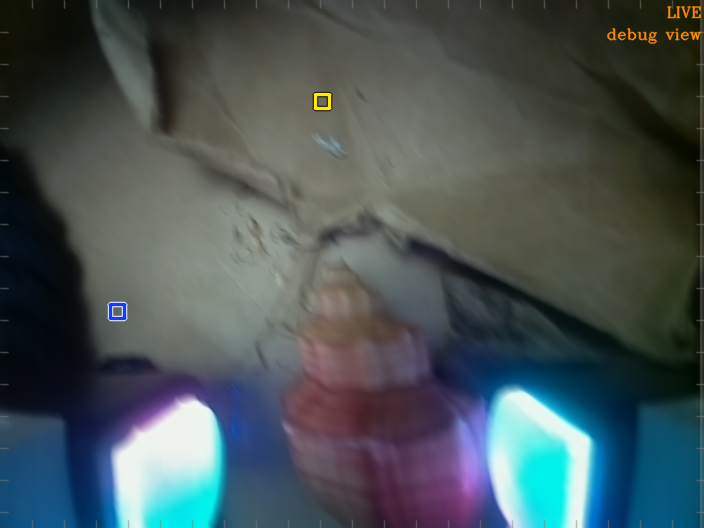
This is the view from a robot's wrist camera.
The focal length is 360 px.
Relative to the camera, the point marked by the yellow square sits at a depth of 8.2 centimetres.
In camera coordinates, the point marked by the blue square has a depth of 7.5 centimetres.
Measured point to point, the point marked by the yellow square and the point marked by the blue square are 6.4 centimetres apart.
